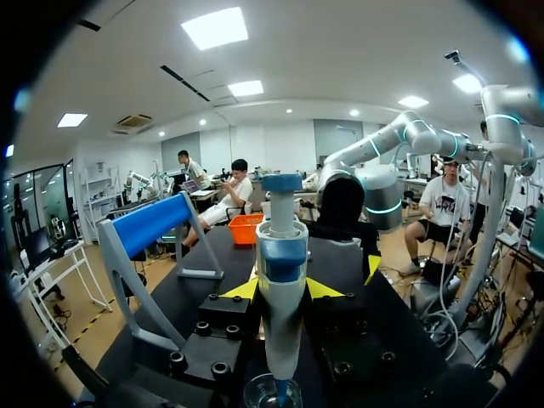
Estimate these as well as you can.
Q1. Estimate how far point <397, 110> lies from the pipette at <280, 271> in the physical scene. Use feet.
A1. 17.8 ft.

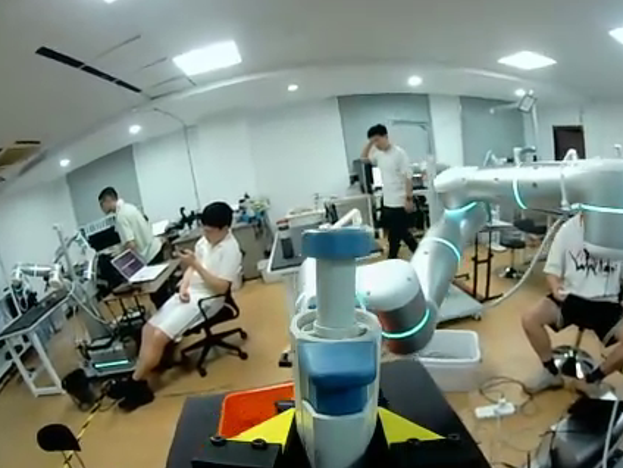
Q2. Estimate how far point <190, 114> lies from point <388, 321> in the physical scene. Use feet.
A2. 15.3 ft.

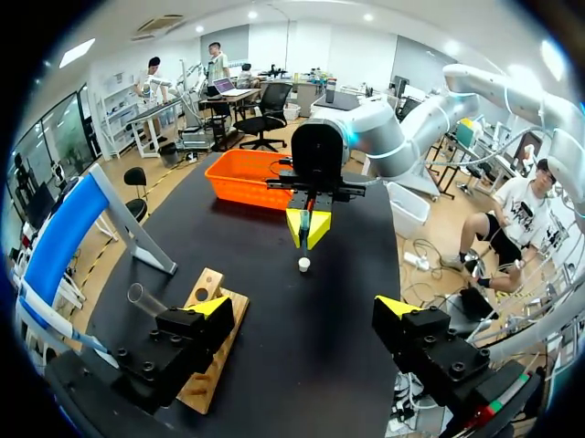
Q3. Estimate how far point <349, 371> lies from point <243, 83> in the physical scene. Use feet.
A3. 16.3 ft.

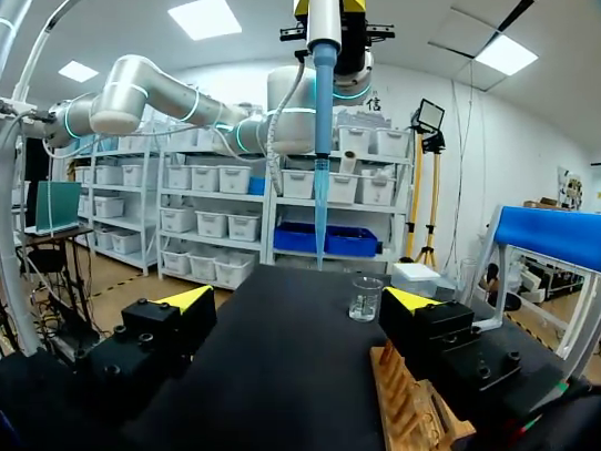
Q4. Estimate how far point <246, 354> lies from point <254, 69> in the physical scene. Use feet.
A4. 9.4 ft.

